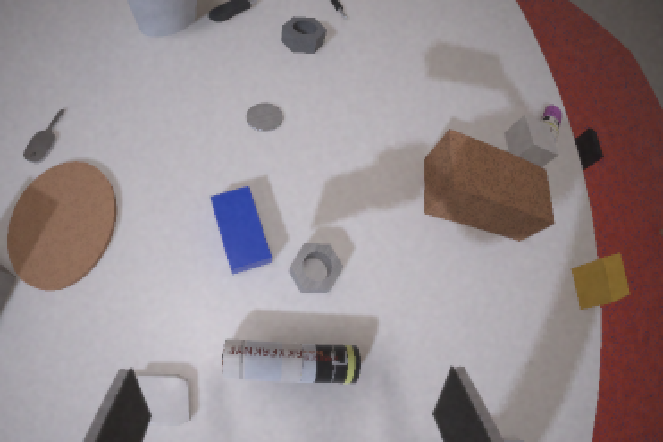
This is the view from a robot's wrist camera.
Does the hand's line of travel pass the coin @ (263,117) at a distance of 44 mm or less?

no

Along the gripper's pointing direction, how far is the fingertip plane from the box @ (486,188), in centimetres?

11.6 cm

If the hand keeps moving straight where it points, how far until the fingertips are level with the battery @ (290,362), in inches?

2.4 in

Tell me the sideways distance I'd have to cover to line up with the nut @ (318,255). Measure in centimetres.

right: 1.6 cm

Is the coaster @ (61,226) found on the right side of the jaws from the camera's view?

no

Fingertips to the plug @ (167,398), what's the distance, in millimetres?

105 mm

